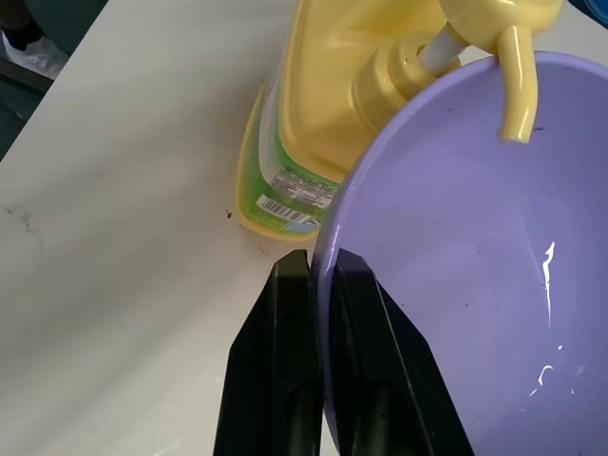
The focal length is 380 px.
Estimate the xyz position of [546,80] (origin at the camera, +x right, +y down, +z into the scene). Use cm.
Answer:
(6.5, -3.9, 9.7)

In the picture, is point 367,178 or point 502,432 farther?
point 502,432

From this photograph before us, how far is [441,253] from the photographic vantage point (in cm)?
12.7

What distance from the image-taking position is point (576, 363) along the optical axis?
14.1 centimetres

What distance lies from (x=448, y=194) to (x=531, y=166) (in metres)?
0.032

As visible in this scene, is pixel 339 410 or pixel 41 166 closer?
pixel 339 410

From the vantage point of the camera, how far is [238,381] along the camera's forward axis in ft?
0.205

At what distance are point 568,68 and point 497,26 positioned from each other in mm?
26

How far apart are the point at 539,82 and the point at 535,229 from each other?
60 millimetres

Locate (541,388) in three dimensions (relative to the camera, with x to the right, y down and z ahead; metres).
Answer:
(0.091, 0.060, 0.139)

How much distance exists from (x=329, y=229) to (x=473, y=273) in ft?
0.254

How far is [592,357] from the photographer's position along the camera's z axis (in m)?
0.140

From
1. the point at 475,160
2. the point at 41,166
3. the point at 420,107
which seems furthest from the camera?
the point at 41,166

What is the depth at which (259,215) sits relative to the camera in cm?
22.9

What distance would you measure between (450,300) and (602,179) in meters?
0.067

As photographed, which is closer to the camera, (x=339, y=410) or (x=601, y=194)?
(x=339, y=410)

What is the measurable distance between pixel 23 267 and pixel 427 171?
238mm

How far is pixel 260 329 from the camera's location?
70 mm

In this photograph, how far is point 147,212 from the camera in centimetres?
25.6

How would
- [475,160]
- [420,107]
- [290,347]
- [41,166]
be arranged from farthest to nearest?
1. [41,166]
2. [475,160]
3. [420,107]
4. [290,347]

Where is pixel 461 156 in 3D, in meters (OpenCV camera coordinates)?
(0.051, -0.023, 0.118)

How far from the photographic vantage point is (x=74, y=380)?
22.1cm

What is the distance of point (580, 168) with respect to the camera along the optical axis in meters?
0.127
